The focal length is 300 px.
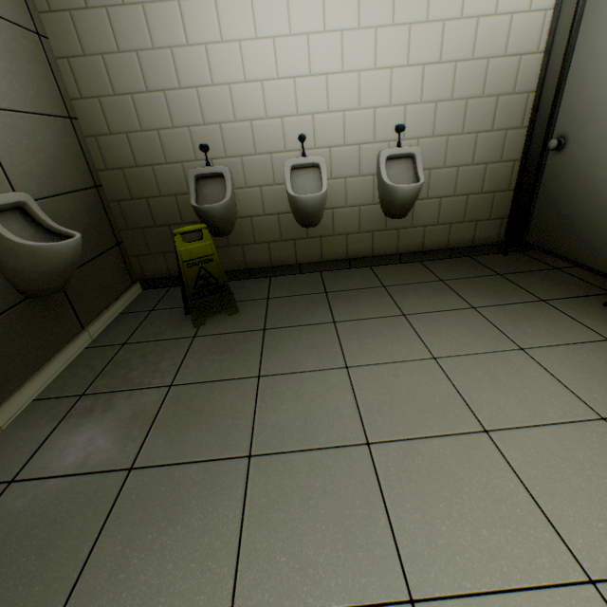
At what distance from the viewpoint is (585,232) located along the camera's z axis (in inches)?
83.7

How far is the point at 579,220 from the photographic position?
7.11ft

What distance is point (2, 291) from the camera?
1625 mm

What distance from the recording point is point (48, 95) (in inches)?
82.4

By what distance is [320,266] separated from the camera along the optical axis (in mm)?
3008

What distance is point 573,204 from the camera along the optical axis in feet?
7.21

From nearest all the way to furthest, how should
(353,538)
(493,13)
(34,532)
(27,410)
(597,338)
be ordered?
(353,538) → (34,532) → (27,410) → (597,338) → (493,13)

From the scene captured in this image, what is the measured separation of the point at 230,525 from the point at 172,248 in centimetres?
245

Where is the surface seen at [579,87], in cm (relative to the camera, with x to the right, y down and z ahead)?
(188, -146, 206)

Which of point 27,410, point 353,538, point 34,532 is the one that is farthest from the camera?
point 27,410

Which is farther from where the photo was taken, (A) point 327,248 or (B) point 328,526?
(A) point 327,248

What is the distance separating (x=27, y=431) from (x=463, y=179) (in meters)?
3.52

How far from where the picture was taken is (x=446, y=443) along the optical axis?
1.25m

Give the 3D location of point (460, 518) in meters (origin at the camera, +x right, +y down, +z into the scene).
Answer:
(0.52, 0.71, 1.00)

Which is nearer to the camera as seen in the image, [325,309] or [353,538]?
[353,538]

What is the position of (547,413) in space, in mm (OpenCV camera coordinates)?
(1073, 481, 1334)

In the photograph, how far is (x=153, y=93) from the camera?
2.32 meters

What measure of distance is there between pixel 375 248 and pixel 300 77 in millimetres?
1537

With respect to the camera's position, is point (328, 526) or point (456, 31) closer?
point (328, 526)

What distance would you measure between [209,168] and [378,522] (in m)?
2.58

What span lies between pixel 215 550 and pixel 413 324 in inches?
63.7

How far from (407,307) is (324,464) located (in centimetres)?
139

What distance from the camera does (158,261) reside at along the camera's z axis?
292cm
